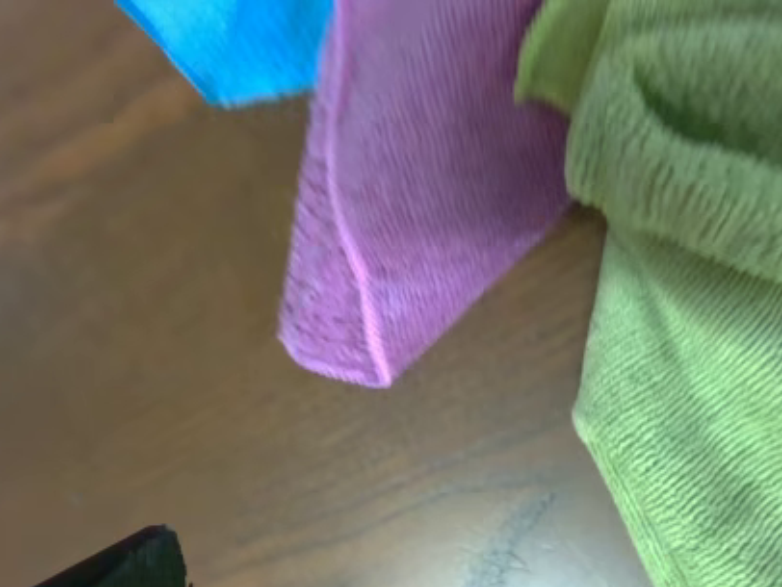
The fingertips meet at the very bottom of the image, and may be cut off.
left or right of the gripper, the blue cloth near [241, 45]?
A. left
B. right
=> A
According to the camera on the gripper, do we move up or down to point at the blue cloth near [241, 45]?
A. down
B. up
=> B
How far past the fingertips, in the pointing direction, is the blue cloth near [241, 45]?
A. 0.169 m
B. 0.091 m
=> A
